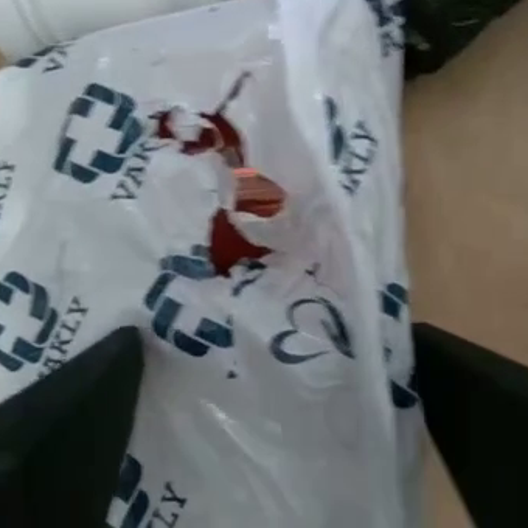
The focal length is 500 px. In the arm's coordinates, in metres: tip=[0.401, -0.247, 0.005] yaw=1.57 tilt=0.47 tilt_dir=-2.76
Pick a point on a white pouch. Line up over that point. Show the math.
White pouch: at (205, 264)
Where the gripper would land: (269, 340)
Offset right in the picture ≈ -0.012 m
Offset up in the picture ≈ 0.016 m
Picture right, in the arm's axes = (cos(yaw), sin(yaw)) = (cos(1.57), sin(1.57)) = (0.001, 1.000)
Picture up, in the arm's axes = (-sin(yaw), cos(yaw)) = (-1.000, 0.001)
Move = offset right × picture right + offset up × picture up = -0.012 × (0.001, 1.000) + 0.016 × (-1.000, 0.001) = (-0.016, -0.012) m
New position = tip + move = (0.401, -0.247) + (-0.016, -0.012) = (0.385, -0.259) m
Length of the move = √((-0.016)² + (-0.012)²) = 0.02000 m
Lined up to begin with (within 0.02 m)? 0.02000 ≥ 0.02, so no
